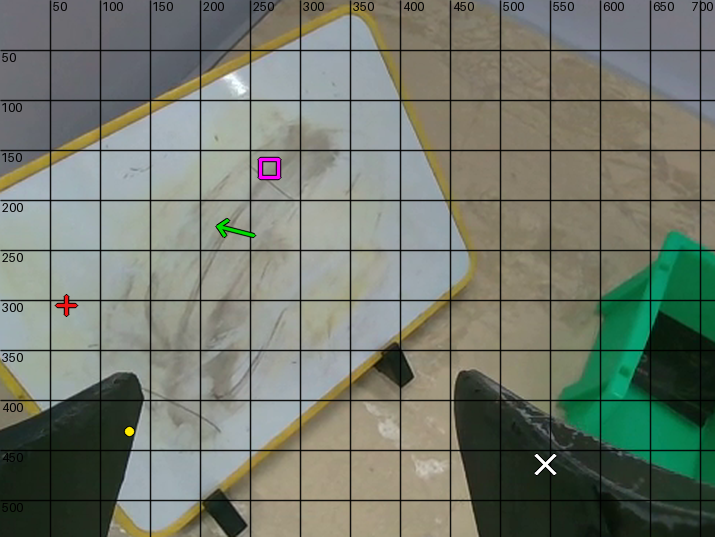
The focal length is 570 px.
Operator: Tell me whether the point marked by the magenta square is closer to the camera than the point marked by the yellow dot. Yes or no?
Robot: No
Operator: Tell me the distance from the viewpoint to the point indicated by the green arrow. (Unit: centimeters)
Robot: Maybe 32.5cm.
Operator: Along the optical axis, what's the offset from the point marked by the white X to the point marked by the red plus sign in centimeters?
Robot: I'd say 19.2cm.
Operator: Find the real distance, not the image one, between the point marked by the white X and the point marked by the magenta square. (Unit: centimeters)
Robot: About 27.9cm.
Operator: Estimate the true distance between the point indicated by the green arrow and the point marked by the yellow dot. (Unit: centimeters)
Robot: About 20.3cm, straight-line.
